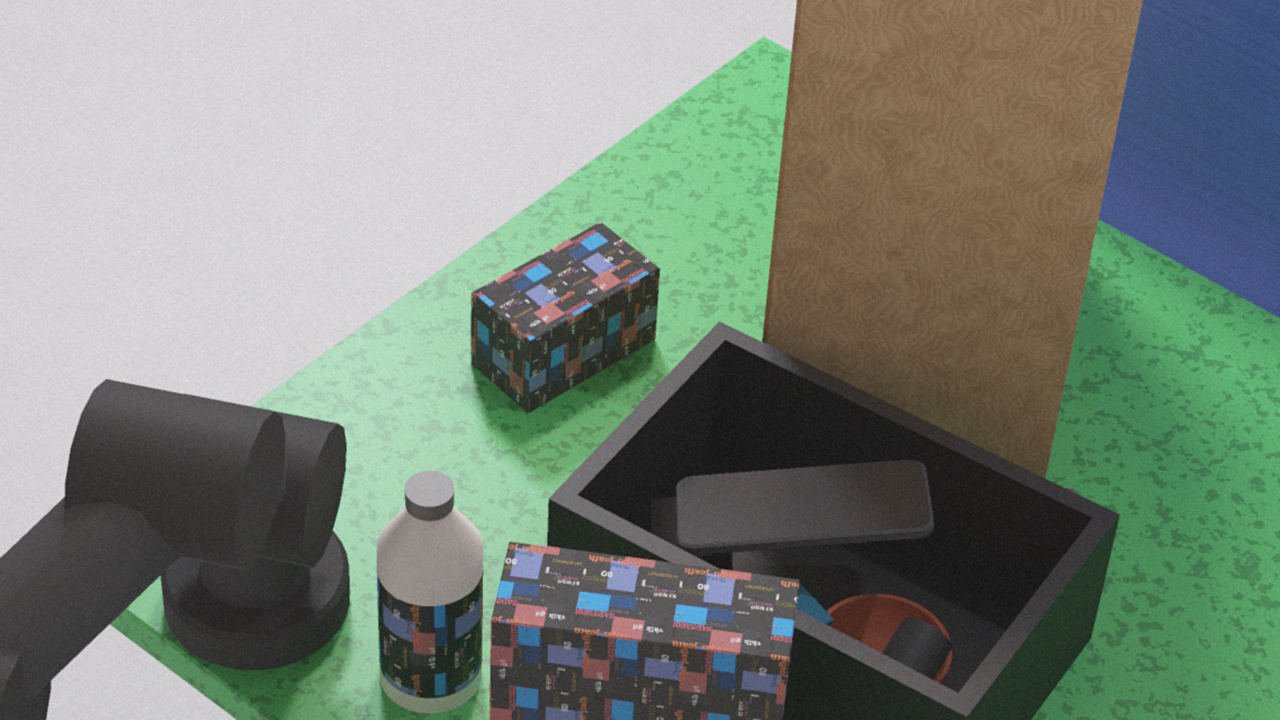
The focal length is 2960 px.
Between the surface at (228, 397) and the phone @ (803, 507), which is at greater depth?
surface at (228, 397)
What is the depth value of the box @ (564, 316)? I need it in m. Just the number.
2.04
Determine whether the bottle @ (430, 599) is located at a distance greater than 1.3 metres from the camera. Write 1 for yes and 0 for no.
1
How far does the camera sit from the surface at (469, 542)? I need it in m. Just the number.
1.80
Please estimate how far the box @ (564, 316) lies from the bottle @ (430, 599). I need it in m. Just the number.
0.31
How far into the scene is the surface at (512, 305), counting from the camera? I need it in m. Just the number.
2.05
